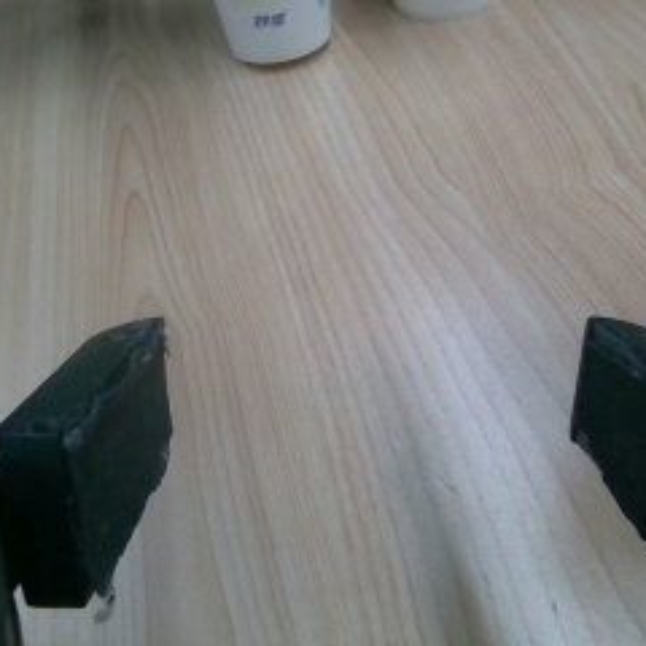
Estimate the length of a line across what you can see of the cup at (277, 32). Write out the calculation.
Physical span ~ 5.2 cm
Opposite edges: (224, 32), (329, 32)
Apparent span = 329 - 224 = 105 px
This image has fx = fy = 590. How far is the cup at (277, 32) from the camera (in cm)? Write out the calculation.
Distance from the camera = focal length * physical span / apparent span = 590 * 5.2 / 105 = 29.2 cm
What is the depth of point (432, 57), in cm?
28.5
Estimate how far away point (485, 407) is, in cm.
18.2
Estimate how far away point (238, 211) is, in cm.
24.2
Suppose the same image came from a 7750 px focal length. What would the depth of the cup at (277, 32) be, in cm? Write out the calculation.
Distance from the camera = focal length * physical span / apparent span = 7750 * 5.2 / 105 = 383.8 cm
